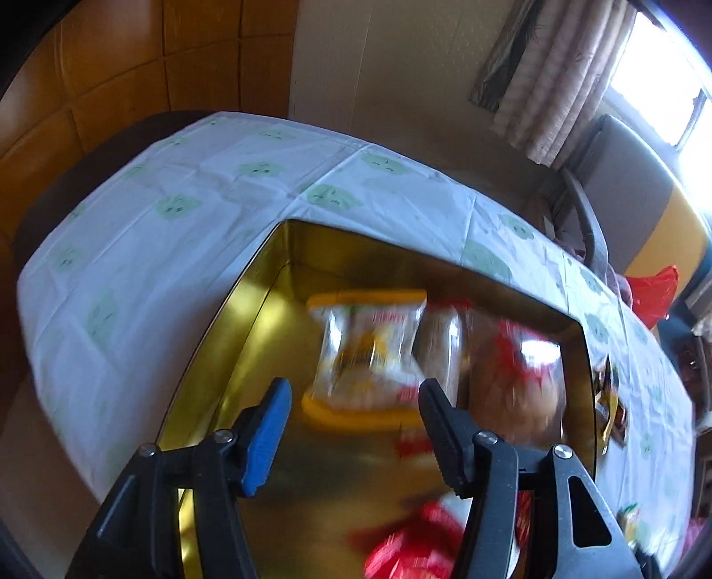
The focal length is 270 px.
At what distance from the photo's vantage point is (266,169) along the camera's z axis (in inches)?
12.12

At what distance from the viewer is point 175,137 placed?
357 mm

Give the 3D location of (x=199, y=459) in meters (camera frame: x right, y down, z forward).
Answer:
(-0.045, 0.043, 0.061)

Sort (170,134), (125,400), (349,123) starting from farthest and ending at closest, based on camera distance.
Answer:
(349,123) → (170,134) → (125,400)

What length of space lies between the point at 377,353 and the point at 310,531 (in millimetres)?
126

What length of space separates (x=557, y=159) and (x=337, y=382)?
1151 mm

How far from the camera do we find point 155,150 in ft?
1.078

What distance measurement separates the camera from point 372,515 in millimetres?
142

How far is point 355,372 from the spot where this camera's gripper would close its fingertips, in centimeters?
2.1

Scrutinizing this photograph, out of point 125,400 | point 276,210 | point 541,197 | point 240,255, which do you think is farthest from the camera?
point 541,197

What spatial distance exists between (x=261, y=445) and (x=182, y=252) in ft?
0.740

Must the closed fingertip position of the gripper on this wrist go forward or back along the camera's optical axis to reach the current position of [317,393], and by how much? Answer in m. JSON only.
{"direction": "forward", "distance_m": 0.023}

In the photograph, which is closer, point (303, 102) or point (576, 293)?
point (576, 293)

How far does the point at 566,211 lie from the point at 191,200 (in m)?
1.126

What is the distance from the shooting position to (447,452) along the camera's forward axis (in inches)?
2.98

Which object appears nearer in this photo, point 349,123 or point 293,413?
point 293,413

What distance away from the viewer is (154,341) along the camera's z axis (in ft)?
0.582

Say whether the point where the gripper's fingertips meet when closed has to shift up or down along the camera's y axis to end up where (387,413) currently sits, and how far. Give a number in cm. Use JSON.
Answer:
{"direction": "down", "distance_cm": 2.6}

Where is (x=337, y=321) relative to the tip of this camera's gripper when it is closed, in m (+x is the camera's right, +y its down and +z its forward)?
(-0.009, -0.028, 0.039)

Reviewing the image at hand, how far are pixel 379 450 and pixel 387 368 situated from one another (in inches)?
2.42

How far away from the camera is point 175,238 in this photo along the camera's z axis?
0.233m

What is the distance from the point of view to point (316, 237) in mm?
201

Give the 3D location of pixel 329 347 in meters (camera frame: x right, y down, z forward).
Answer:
(-0.014, 0.021, 0.158)

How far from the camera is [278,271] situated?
0.714 feet

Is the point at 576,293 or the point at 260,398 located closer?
the point at 260,398

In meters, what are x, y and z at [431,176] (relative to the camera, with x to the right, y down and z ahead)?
(0.114, -0.195, 0.350)

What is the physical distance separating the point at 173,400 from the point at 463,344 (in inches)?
7.46
